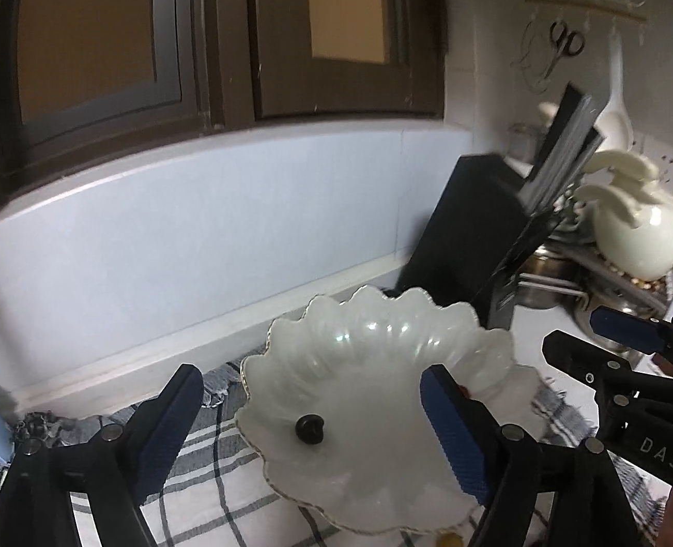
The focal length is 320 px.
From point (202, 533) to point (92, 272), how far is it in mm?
263

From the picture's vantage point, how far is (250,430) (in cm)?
22.5

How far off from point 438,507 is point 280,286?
0.985 feet

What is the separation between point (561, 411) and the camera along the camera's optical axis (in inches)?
11.14

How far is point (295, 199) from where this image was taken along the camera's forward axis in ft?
1.133

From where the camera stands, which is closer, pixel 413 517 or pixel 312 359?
pixel 413 517

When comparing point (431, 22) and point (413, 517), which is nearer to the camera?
point (413, 517)

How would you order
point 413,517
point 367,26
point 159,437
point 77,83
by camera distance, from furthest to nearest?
point 367,26, point 77,83, point 413,517, point 159,437

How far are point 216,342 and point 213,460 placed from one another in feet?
0.457

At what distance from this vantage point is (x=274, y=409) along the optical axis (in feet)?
0.909

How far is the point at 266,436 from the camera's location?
0.785ft

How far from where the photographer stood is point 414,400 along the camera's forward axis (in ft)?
1.027

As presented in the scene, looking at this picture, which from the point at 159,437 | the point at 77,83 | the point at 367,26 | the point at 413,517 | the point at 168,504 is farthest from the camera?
the point at 367,26

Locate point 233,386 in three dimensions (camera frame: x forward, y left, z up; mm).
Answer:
(331, 116, -129)

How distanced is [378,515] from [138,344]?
0.299 meters

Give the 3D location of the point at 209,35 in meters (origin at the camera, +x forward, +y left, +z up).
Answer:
(0.271, 0.140, 0.280)

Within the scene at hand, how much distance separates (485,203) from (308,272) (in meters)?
0.230

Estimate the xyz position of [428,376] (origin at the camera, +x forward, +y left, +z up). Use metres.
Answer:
(0.109, -0.034, -0.037)

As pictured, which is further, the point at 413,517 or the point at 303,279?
the point at 303,279

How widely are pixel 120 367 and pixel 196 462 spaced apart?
0.140m

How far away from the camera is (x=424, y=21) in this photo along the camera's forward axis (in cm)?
40.0

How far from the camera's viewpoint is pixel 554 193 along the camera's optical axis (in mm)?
254

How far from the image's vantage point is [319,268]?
1.355 ft
